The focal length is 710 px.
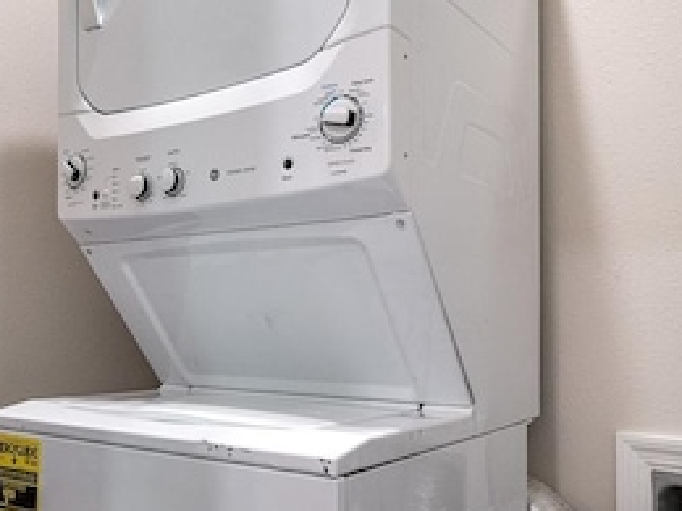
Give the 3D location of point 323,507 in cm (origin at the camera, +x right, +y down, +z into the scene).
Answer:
(-2, 32, 88)

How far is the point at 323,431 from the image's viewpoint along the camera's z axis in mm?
1004

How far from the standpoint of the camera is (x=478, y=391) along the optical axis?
1228 mm

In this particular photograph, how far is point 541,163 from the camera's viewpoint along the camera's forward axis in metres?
1.62

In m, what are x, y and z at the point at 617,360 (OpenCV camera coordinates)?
(0.56, 0.22, 1.50)

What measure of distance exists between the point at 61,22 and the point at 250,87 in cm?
54

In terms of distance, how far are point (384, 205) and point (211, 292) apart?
44cm

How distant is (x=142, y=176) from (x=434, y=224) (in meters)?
0.52

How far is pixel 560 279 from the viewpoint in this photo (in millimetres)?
1582

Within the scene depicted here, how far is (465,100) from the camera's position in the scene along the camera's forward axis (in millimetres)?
1246

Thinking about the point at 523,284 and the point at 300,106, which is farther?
the point at 523,284

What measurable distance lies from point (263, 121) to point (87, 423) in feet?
1.86

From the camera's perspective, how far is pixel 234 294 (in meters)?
1.31

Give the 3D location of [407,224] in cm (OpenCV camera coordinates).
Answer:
(9, -4, 107)

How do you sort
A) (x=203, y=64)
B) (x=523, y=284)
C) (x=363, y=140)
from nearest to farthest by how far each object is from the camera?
(x=363, y=140) → (x=203, y=64) → (x=523, y=284)

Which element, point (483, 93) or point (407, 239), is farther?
point (483, 93)

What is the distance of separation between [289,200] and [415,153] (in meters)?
0.20

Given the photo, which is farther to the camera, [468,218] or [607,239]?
[607,239]

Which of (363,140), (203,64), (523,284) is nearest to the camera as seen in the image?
(363,140)

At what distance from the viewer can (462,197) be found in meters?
1.22

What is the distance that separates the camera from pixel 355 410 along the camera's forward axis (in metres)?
1.21

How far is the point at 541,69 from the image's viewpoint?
1.63m

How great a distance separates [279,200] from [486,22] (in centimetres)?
54
